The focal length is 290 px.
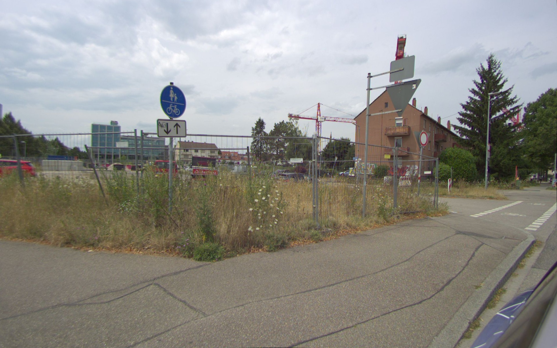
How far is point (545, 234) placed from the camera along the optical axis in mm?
7393

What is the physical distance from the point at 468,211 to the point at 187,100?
11882mm

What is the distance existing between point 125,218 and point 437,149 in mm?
51386

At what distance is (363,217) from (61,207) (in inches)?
264

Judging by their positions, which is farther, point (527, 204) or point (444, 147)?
point (444, 147)

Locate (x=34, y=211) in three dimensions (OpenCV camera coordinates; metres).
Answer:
(-4.36, 0.72, 5.23)

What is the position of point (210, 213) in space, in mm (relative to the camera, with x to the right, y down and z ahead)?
(-1231, 786, 5487)

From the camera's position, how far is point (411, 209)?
28.7 feet

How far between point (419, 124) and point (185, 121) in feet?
132

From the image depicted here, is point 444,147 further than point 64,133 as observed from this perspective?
Yes

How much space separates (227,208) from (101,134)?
121 inches

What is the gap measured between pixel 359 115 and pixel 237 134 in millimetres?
42139

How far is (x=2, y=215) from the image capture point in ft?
18.0

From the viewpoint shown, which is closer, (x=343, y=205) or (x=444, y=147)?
(x=343, y=205)

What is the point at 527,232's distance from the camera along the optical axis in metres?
7.42

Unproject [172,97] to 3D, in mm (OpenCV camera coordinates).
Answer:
(-1982, -1371, 5587)

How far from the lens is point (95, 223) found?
17.3ft

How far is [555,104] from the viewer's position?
52.2 metres

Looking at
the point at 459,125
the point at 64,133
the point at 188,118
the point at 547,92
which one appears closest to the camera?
the point at 188,118

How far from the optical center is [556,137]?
45.4 m

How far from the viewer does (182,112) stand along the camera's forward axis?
5.84 meters

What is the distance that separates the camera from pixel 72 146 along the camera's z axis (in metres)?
5.98

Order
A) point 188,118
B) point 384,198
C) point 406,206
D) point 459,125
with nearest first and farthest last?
point 188,118, point 384,198, point 406,206, point 459,125
